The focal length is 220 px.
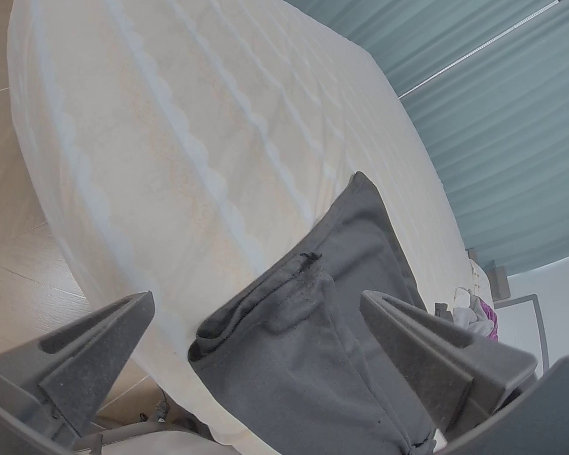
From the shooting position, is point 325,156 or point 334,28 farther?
point 334,28

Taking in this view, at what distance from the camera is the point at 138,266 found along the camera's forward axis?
11.9cm

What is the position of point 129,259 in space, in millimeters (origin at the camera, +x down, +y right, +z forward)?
(22, -92, 117)

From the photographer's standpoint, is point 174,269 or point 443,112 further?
point 443,112

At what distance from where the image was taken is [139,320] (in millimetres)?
81

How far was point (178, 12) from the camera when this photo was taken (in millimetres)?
156

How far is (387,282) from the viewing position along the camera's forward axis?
0.985ft

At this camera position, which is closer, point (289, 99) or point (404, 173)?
point (289, 99)

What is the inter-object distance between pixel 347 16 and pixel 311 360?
75.88 inches

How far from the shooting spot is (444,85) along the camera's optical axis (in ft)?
3.620

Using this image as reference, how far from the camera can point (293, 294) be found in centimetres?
16.9

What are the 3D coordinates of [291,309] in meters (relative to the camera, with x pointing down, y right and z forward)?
(0.060, 0.006, 0.164)

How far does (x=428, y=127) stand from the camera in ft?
4.296

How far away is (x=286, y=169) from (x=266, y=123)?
51 millimetres

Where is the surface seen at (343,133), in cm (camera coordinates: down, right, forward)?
(-14.5, 9.7, 33.4)

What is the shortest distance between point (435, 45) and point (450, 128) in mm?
549

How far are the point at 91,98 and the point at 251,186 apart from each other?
0.451 ft

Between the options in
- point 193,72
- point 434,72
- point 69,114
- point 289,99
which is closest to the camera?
point 69,114

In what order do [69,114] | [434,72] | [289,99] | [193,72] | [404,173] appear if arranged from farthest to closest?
1. [434,72]
2. [404,173]
3. [289,99]
4. [193,72]
5. [69,114]

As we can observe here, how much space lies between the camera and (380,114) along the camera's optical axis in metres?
0.568

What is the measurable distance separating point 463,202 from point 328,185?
1734 millimetres

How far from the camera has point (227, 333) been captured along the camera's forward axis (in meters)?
0.131

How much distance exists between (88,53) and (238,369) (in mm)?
249
